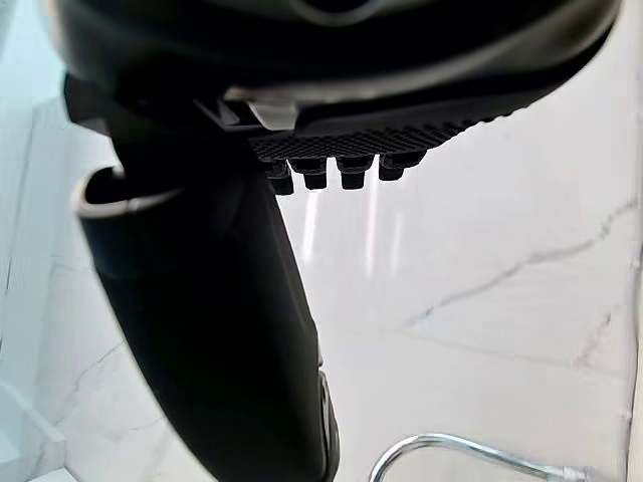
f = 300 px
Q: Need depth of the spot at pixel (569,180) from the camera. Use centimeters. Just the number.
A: 47.9
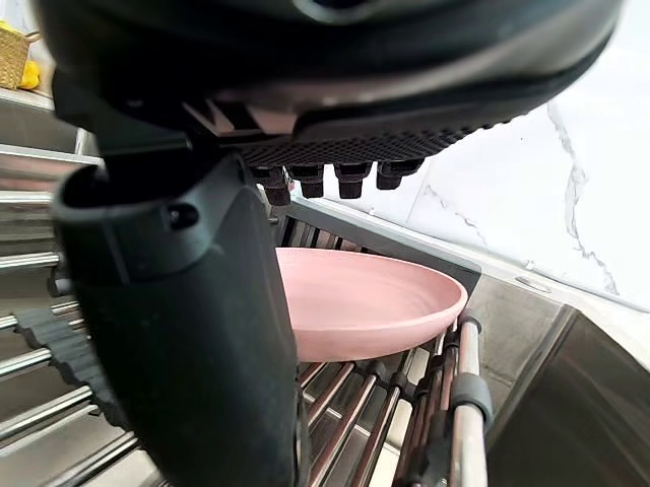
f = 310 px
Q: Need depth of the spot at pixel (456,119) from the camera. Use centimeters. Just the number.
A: 6.0
